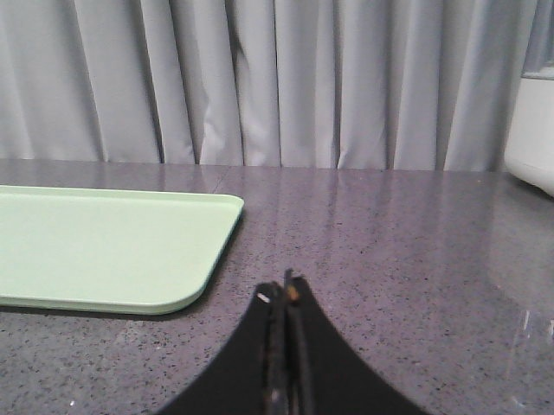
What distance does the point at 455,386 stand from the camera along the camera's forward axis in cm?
25.2

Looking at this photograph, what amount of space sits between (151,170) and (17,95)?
0.283 metres

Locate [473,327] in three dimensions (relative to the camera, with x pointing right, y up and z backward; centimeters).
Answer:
(14.2, -9.3, -30.8)

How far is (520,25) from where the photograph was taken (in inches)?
25.72

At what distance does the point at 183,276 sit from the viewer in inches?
14.37

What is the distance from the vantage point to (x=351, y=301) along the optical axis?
338 mm

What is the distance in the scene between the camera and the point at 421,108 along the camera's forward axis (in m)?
0.708

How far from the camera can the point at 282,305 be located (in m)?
0.097

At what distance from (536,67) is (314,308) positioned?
71.5 centimetres

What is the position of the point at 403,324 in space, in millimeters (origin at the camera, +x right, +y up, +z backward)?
(93, -92, -309)

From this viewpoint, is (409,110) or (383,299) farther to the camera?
(409,110)

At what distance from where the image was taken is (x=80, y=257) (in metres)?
0.398

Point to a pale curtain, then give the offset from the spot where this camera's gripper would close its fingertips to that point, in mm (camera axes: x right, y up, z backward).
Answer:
[277,78], offset (2, 233, -602)

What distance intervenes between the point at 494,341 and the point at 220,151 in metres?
0.571

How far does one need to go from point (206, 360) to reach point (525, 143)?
0.557 metres

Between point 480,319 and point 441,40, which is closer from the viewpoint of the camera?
point 480,319

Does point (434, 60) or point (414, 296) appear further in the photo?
point (434, 60)

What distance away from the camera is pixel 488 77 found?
69.1 cm
